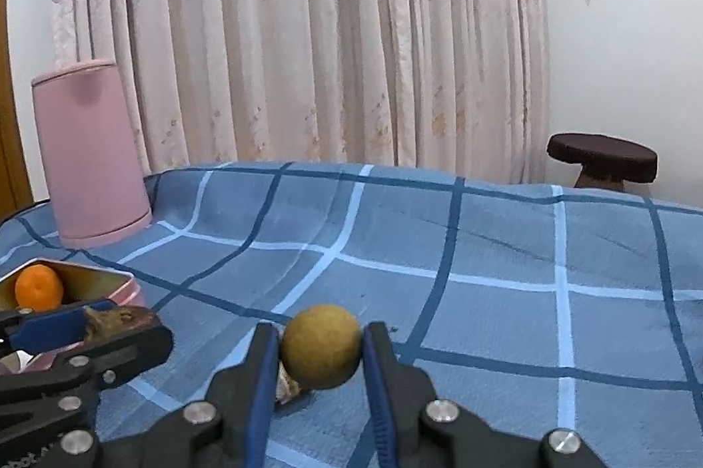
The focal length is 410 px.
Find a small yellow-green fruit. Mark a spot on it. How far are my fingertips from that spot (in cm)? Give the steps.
Where the fingertips would meet: pixel (320, 345), depth ≈ 12.9 cm
Small yellow-green fruit: pixel (323, 337), depth ≈ 11.7 cm
Ahead = object depth - fingertip depth = 11.7 - 12.9 = -1.2 cm
Right of the fingertips ≈ 0.1 cm
Down from the fingertips ≈ -0.6 cm
Distance = sqrt(ahead^2 + right^2 + down^2) = sqrt((-1.2)^2 + 0.1^2 + (-0.6)^2) = 1.3 cm
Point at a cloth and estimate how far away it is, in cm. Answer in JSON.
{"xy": [546, 307], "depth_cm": 27.4}
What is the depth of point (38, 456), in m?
0.07
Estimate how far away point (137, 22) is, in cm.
94.7
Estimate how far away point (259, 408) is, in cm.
8.4
